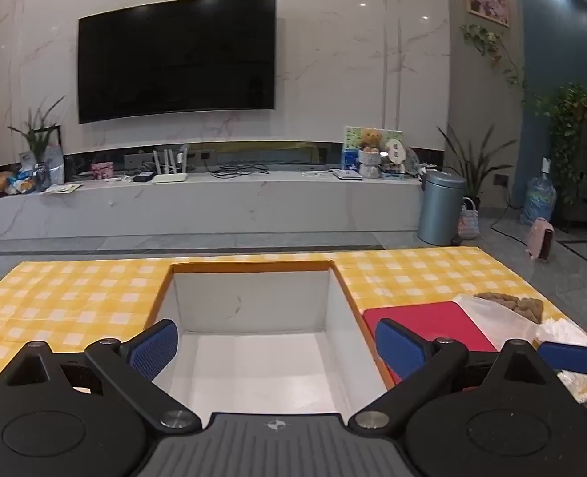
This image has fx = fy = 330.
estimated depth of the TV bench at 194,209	1.7m
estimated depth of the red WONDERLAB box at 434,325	0.3m
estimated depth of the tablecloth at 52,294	0.5m
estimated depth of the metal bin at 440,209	1.7m
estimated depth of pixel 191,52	1.5m
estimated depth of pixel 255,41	1.6m
